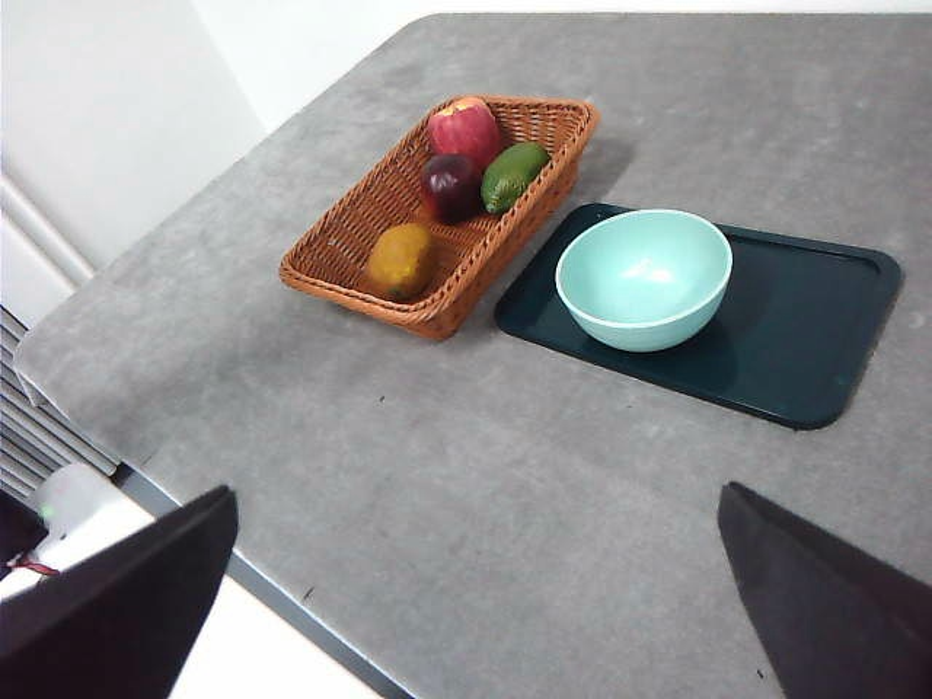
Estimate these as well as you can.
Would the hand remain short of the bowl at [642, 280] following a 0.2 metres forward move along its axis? yep
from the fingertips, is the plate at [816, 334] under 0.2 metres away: nope
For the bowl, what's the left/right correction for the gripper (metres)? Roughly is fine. right by 0.13
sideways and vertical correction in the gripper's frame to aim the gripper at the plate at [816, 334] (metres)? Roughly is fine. right by 0.23, down by 0.08
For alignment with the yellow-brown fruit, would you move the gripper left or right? left
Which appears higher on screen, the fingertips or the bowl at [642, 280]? the bowl at [642, 280]
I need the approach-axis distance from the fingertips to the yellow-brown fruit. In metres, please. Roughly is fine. 0.43
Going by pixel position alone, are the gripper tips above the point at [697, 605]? yep
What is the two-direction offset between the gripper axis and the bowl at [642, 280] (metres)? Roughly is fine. right by 0.13, down by 0.06
